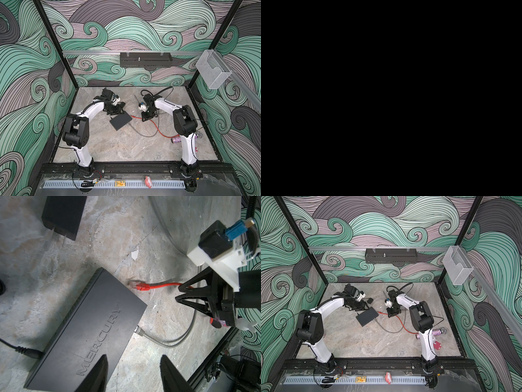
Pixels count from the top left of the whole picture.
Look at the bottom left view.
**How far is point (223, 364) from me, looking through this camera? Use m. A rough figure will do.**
about 0.42 m

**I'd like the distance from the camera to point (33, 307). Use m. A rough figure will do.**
about 0.14 m

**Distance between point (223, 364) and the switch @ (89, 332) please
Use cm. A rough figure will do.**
about 54 cm

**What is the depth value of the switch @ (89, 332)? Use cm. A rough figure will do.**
about 15 cm

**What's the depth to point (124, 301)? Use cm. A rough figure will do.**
about 18 cm

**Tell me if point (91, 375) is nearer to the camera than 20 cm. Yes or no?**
yes

